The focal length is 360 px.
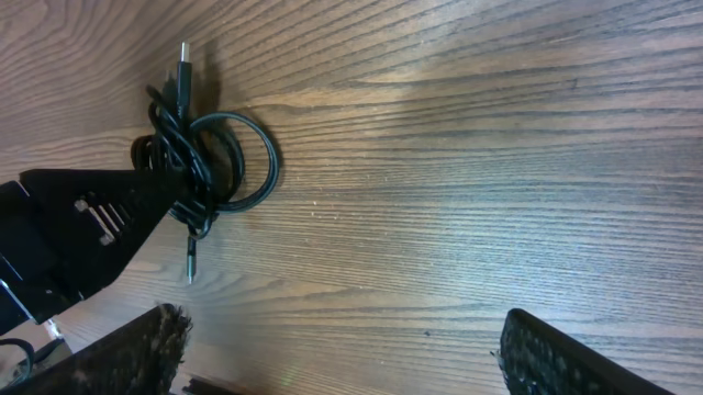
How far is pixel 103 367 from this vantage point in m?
0.063

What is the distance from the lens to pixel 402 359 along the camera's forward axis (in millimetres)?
309

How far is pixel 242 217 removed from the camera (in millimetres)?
323

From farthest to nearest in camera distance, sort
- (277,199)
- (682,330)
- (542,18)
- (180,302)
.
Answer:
(180,302)
(277,199)
(682,330)
(542,18)

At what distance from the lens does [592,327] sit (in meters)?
0.223

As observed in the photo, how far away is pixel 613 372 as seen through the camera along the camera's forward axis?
0.063 metres

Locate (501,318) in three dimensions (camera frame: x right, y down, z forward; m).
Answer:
(0.108, 0.087, 0.249)

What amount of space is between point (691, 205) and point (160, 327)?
9.18 inches

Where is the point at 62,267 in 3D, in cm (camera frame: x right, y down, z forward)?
(-14.4, 3.6, 17.7)

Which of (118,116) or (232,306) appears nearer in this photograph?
(118,116)

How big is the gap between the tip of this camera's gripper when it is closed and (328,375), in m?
0.313

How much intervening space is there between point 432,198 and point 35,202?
0.217 metres

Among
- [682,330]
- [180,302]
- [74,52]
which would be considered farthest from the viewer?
[180,302]

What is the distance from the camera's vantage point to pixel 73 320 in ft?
2.129

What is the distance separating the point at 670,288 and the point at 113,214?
1.034 feet

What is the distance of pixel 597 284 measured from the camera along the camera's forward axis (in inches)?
8.29

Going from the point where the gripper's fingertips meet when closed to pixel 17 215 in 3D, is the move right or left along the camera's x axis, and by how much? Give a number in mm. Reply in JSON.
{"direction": "left", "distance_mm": 157}

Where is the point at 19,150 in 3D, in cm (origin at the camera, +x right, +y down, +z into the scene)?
(-42.8, -5.8, 45.9)

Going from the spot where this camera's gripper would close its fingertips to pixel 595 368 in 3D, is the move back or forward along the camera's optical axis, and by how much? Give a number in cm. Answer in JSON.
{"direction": "back", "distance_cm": 3.0}

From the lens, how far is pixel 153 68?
11.59 inches

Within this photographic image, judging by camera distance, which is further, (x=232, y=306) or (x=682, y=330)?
(x=232, y=306)

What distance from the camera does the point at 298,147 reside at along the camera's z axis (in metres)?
0.264

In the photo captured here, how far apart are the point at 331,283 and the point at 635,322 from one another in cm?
21.0

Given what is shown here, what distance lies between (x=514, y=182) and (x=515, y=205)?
15mm

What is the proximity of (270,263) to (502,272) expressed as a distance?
0.200 m

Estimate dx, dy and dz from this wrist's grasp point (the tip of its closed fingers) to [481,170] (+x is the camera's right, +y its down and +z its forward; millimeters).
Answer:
(80, -50, 118)

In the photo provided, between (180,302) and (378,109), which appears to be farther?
(180,302)
